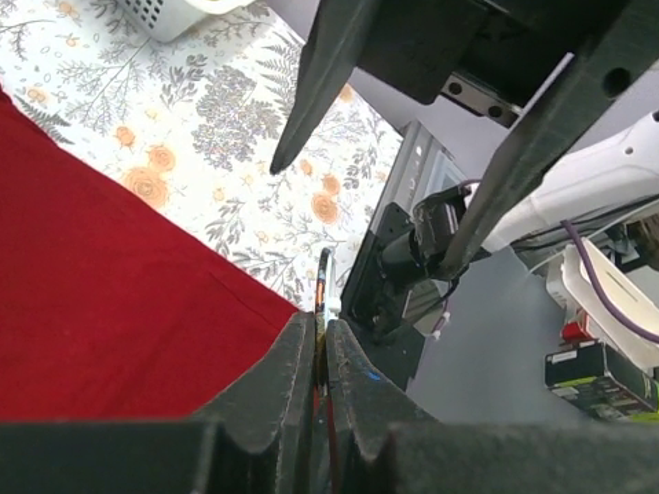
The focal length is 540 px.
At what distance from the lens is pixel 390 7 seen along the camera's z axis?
8.15 inches

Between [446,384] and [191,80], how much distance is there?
469 mm

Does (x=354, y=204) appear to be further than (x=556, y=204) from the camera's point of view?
Yes

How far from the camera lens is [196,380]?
1.508ft

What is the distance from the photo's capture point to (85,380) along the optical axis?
1.328 ft

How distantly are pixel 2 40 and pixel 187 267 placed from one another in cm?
25.9

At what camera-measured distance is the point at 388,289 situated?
0.65 m

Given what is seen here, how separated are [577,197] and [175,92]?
16.48 inches

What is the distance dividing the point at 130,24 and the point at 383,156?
366mm

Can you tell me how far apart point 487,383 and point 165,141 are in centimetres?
50.7

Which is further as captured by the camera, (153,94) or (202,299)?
(153,94)

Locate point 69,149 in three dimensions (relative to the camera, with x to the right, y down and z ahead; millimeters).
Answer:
(-231, -87, 477)

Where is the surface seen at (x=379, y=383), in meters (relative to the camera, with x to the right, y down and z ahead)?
(0.009, 0.024, 0.095)

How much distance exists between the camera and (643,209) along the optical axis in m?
0.77

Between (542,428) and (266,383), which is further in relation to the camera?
(266,383)

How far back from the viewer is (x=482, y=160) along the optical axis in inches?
34.69

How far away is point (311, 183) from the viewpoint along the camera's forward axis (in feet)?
2.15

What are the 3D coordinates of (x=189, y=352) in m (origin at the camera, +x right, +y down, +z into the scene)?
(-0.122, 0.092, 0.466)

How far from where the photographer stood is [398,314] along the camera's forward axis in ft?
2.13

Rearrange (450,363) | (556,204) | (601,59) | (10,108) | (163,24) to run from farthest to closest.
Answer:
(450,363) → (163,24) → (556,204) → (10,108) → (601,59)

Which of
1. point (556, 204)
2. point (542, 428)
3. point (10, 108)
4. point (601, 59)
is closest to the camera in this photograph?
point (542, 428)

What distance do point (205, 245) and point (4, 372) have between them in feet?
0.68

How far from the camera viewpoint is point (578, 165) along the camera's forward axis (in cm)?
50.1
